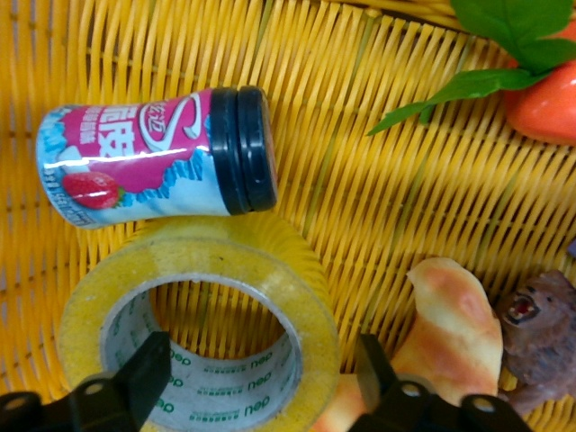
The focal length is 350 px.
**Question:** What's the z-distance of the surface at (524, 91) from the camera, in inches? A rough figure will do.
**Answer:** Roughly 5 inches

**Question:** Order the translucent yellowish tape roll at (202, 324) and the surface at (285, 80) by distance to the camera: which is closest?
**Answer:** The surface at (285, 80)

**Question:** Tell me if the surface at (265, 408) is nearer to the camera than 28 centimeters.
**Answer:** Yes

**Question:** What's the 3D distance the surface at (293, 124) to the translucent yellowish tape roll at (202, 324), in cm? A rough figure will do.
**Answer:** Roughly 12 centimeters

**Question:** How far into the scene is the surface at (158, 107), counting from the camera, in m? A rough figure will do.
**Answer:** Roughly 0.12 meters

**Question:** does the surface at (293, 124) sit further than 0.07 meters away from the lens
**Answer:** Yes

